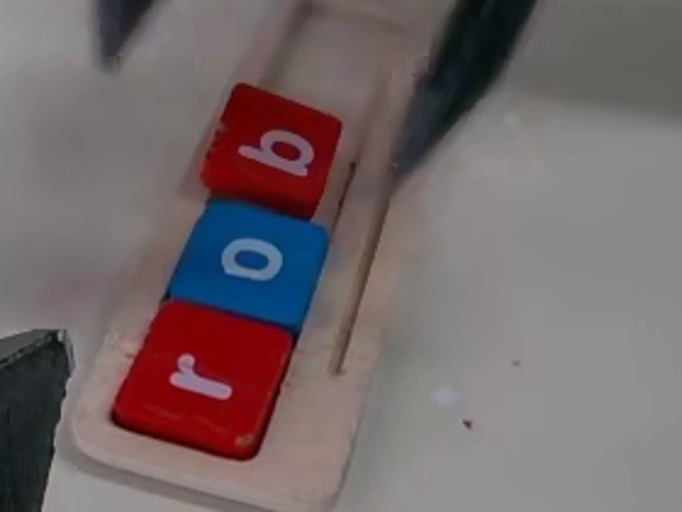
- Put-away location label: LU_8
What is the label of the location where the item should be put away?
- LU_8
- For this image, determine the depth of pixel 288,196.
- 9.1 inches
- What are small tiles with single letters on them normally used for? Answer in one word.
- Spelling
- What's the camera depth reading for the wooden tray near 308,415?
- 7.8 inches
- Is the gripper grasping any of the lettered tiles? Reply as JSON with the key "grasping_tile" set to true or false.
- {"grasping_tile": false}
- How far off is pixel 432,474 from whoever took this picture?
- 7.7 inches
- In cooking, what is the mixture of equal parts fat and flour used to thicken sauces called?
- A roux
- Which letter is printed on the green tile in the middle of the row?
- The middle tile is blue; it shows "o".
